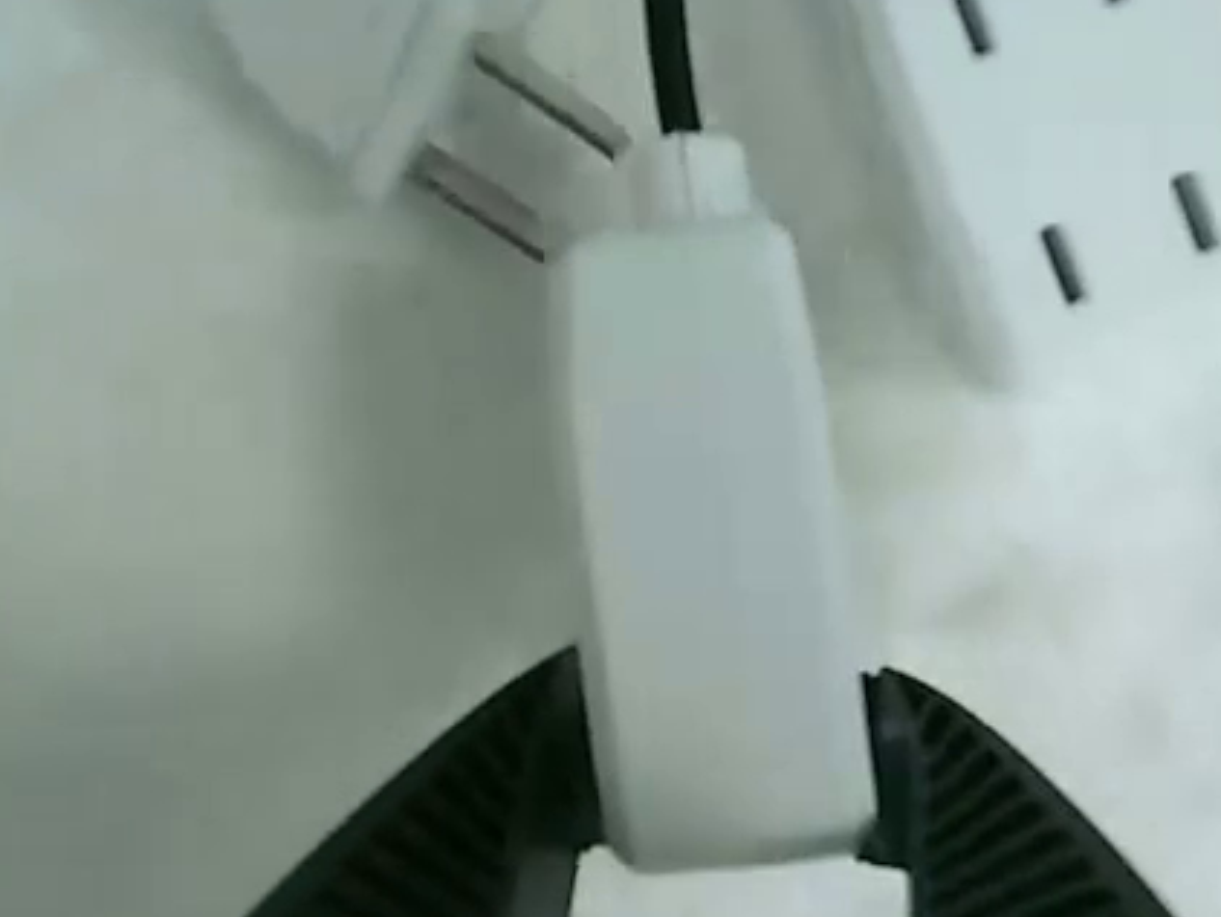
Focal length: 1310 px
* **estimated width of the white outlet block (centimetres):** 2.2
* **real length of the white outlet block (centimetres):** 6.3
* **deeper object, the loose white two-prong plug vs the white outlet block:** loose white two-prong plug
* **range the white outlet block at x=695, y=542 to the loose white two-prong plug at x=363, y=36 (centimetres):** 6.8
